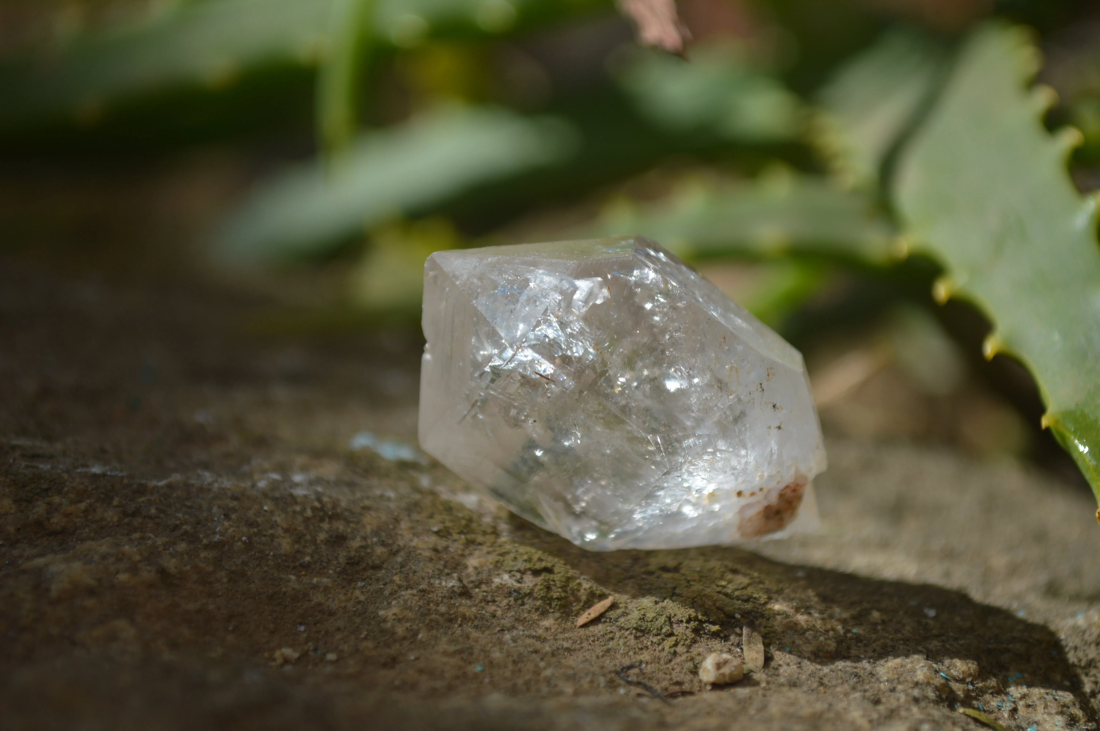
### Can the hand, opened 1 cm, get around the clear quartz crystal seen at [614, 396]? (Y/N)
N

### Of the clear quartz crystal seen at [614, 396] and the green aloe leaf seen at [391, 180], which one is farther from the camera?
the green aloe leaf

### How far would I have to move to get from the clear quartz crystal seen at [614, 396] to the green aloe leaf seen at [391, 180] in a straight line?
10.7 cm

